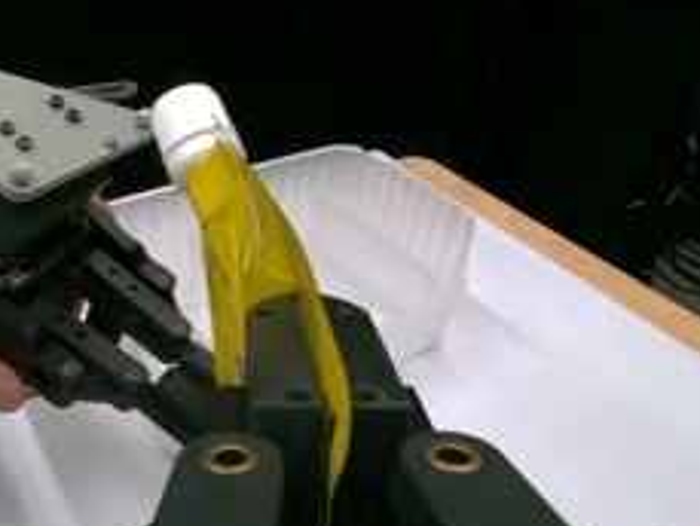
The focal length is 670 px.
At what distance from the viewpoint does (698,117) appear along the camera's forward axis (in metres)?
1.757

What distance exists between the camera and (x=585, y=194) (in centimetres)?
171.8

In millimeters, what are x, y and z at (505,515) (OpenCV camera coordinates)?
(14, 23, 63)

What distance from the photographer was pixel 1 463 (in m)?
0.330

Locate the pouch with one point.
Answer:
[273, 279]

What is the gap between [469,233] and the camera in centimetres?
43.9

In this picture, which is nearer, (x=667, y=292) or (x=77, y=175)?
(x=77, y=175)

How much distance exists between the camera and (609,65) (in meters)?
1.584

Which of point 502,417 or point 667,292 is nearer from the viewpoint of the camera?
point 502,417

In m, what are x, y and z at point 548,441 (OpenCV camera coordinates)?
(0.115, 0.106, 0.406)

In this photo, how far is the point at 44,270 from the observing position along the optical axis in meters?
0.218

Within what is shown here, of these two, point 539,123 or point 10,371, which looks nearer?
point 10,371

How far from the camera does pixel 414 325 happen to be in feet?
1.373

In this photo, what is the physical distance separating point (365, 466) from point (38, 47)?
1.073m

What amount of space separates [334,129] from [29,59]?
2.299ft

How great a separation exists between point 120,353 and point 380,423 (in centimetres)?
16.2

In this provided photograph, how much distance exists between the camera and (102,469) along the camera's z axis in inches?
13.37

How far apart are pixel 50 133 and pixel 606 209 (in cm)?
166.6
